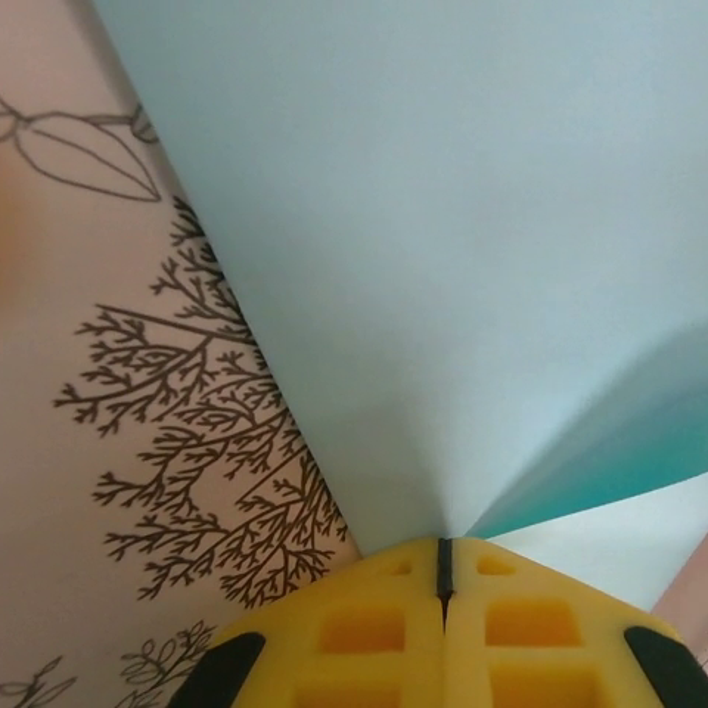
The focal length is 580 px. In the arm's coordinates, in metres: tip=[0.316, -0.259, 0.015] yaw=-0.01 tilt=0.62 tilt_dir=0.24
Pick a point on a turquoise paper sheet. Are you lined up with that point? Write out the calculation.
Turquoise paper sheet: pixel (478, 210)
Spot straight below the gripper: (437, 559)
Gap right in the image ≈ 0.006 m
Gap up in the image ≈ 0.056 m
Image right, in the arm's axes = (cos(yaw), sin(yaw)) = (cos(-0.01), sin(-0.01)) = (1.000, -0.010)
Image up, in the arm's axes = (-sin(yaw), cos(yaw)) = (0.010, 1.000)
Move = gap right × image right + gap up × image up = 0.006 × (1.000, -0.010) + 0.056 × (0.010, 1.000) = (0.007, 0.056) m
Target = tip + move = (0.316, -0.259) + (0.007, 0.056) = (0.323, -0.203) m
Length of the move = √(0.007² + 0.056²) = 0.056 m
Lined up (within 0.02 m)? 0.056 ≥ 0.02, so no
